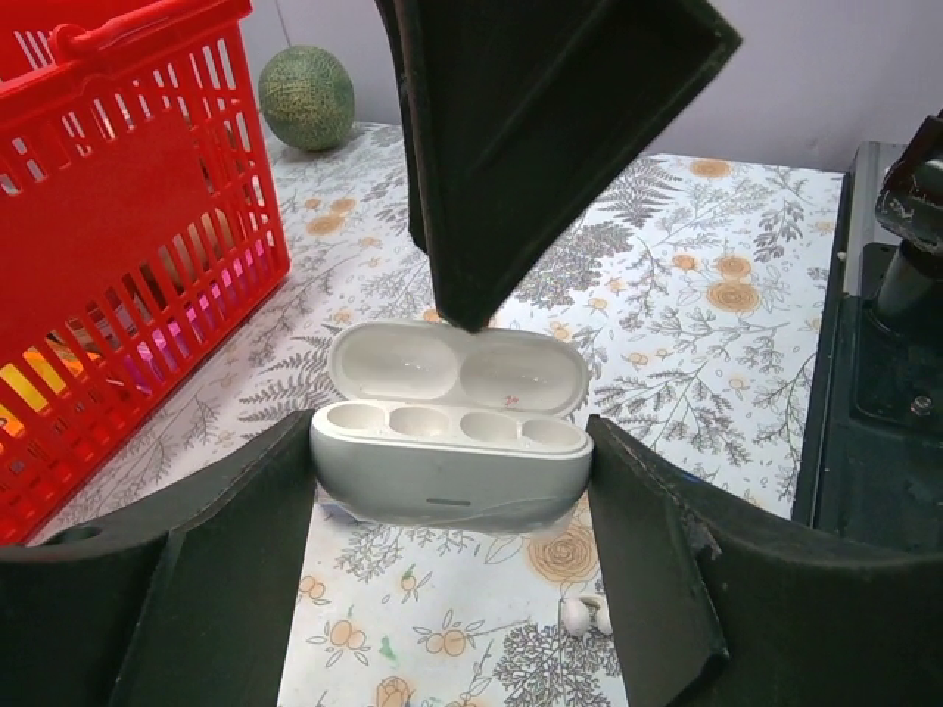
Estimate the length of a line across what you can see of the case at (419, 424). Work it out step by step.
Physical span ~ 6.4 cm
Edge pixels: (313, 416), (590, 438)
Span in pixels = sqrt((590 - 313)**2 + (438 - 416)**2) = 278 px
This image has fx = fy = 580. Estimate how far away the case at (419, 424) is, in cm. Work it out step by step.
Distance = focal length * physical span / span in pixels = 580 * 6.4 / 278 = 13.4 cm
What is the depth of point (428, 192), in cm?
12.2
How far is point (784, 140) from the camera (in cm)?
61.7
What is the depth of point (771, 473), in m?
0.342
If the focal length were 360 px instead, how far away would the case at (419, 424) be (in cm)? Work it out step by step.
Distance = focal length * physical span / span in pixels = 360 * 6.4 / 278 = 8.3 cm
